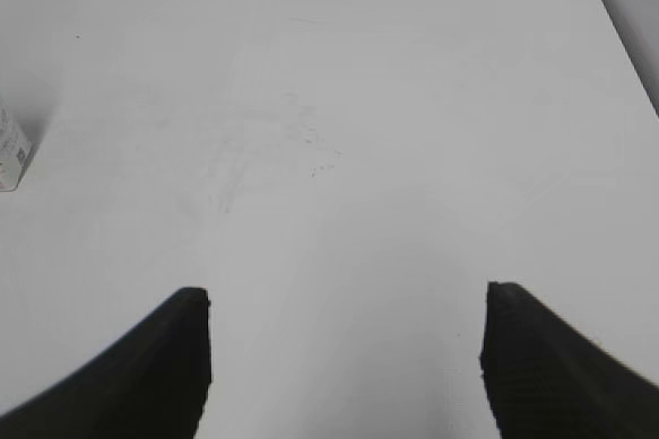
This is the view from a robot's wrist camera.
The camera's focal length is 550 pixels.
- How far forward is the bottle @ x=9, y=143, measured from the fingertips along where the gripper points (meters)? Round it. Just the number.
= 0.32
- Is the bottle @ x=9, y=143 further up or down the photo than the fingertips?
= up
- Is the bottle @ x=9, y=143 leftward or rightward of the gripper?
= left
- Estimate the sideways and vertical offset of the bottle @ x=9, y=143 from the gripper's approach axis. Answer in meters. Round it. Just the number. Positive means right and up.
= -0.25, -0.06
